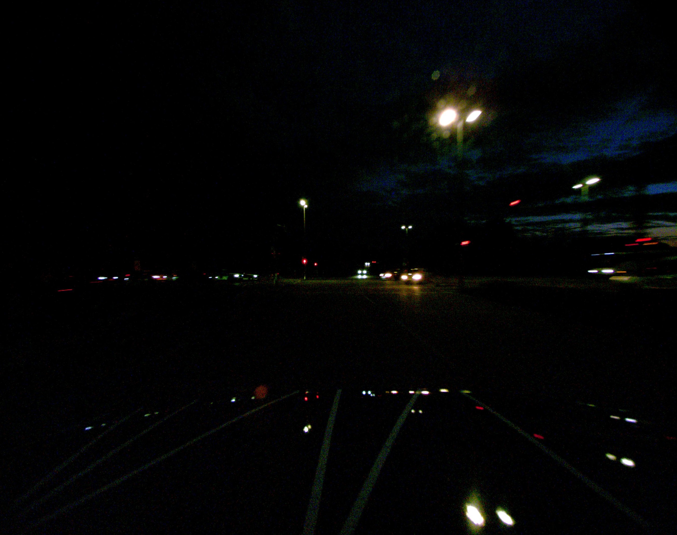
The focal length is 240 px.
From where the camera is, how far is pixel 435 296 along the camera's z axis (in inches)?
508

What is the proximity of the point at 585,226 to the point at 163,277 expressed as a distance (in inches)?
1946

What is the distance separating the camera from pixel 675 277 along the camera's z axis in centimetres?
850

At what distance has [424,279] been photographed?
73.0ft

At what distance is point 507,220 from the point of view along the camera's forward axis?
2057 inches

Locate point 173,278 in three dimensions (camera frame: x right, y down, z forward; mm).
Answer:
(-20918, 1008, 29853)

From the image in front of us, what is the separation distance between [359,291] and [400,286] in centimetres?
550

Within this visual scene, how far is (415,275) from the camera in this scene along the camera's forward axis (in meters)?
22.5

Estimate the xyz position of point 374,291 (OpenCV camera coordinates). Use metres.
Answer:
(2.34, 1.46, 16.21)

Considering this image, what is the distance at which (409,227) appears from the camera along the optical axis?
50.6m

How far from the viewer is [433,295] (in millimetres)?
13652

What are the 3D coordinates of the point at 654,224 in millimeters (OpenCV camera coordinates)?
(21327, -3081, 16108)

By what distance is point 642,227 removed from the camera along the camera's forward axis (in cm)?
1648

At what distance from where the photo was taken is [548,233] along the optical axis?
109 feet

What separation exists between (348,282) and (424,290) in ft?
38.8
